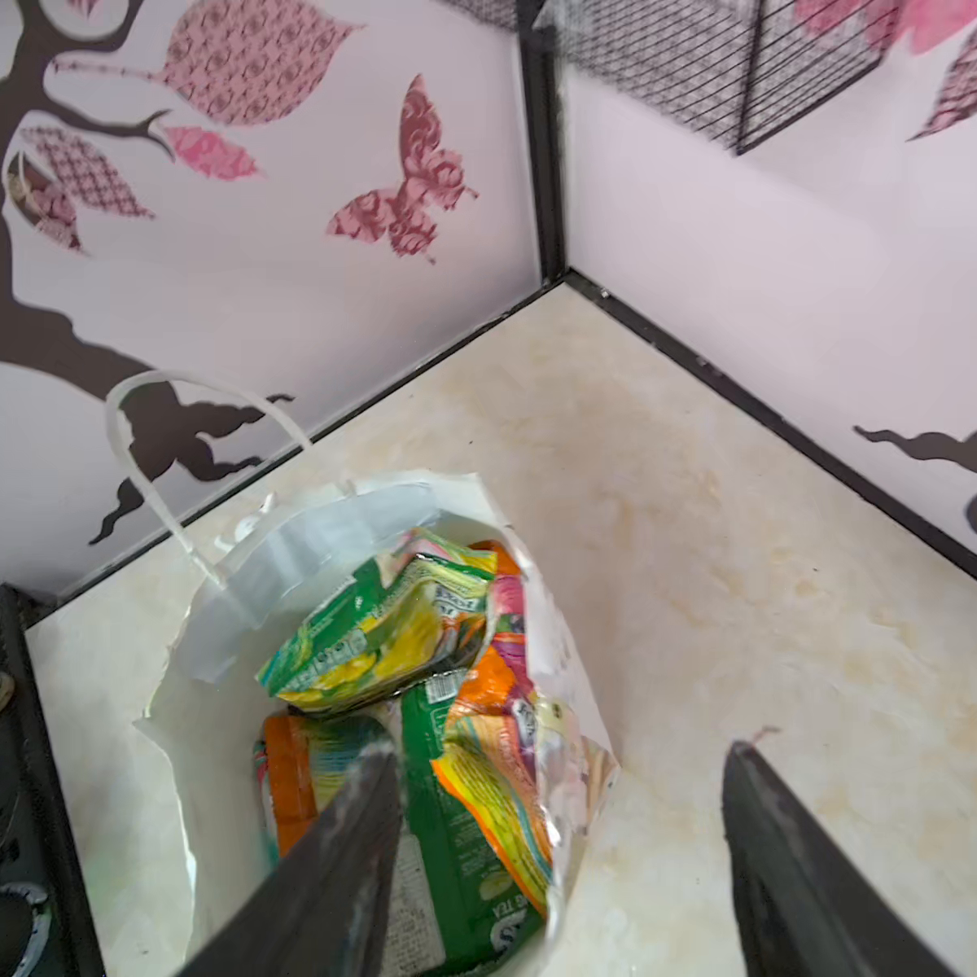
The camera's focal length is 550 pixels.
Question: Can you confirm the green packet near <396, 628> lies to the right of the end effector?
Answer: no

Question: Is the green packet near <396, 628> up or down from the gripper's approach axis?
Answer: down

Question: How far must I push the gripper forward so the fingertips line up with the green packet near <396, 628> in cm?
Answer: approx. 17.5cm

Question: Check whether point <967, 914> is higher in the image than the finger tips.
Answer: no

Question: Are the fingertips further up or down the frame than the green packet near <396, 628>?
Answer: down

